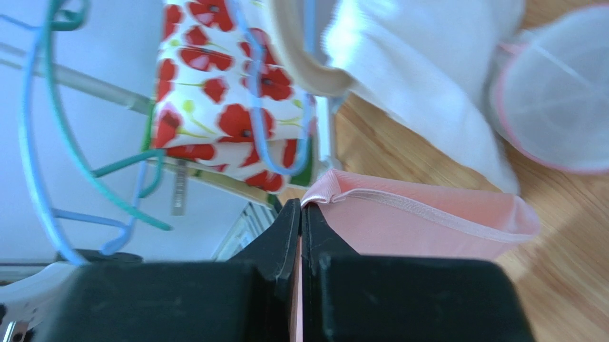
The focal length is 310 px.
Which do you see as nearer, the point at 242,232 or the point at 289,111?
the point at 289,111

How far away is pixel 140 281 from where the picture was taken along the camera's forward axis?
0.032m

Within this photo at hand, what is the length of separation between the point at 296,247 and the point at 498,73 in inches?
14.44

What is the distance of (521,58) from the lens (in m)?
0.321

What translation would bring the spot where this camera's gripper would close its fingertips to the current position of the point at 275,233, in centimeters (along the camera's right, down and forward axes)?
(-0.8, 0.3, -5.1)

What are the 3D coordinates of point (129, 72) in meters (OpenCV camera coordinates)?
(-0.296, -0.169, 0.525)

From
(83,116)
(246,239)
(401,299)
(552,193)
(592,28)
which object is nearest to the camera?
(401,299)

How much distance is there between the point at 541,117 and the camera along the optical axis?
320 millimetres

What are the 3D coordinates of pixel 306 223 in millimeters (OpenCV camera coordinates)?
(2, 19, 110)

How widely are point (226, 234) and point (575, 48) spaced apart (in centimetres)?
78.5

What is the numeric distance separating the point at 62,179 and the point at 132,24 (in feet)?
0.991

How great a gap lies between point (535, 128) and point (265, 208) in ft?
1.839

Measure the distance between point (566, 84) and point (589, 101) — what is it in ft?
0.086

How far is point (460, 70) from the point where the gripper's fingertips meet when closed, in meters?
0.269

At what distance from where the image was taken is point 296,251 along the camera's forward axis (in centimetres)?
8.5

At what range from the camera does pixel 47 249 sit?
0.614 metres

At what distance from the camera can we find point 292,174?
16.83 inches

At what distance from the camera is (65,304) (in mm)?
31

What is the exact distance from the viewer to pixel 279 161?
1.328ft

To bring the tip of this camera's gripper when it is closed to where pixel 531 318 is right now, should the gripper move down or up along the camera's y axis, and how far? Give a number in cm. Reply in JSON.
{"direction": "down", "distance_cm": 15.4}

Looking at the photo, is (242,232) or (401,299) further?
(242,232)

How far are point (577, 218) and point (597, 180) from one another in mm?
47

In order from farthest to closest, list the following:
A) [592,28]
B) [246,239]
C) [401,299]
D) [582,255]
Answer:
[246,239]
[582,255]
[592,28]
[401,299]

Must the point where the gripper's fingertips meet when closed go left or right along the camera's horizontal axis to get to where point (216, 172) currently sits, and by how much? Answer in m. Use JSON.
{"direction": "left", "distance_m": 0.102}

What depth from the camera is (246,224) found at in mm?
791

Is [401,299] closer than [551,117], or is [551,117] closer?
[401,299]

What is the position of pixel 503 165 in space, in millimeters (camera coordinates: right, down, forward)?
(245, -5, 367)
